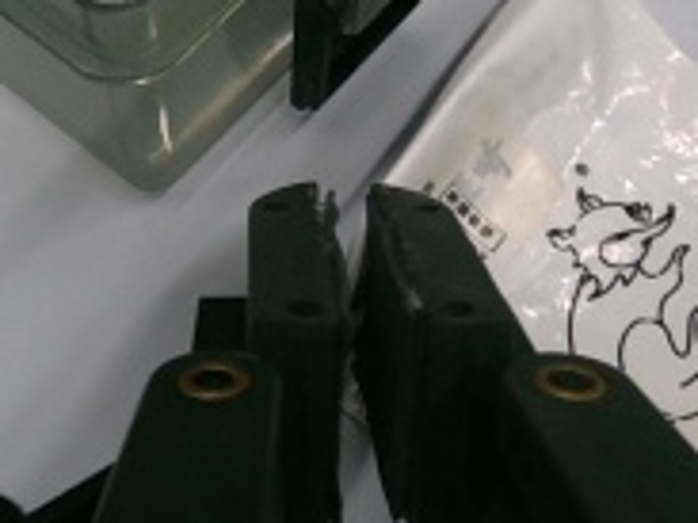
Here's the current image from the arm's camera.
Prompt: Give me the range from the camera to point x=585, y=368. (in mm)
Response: Approx. 73 millimeters.

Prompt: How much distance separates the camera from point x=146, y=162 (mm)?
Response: Approx. 108 millimeters.

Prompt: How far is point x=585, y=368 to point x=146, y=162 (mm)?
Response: Approx. 63 millimeters.

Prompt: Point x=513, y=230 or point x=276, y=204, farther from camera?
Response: Point x=513, y=230.

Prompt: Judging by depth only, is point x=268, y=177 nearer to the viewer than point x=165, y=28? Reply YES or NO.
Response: NO.

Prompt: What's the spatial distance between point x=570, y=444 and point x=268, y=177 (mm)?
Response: Approx. 69 millimeters.

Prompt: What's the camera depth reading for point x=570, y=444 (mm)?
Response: Approx. 63 millimeters.

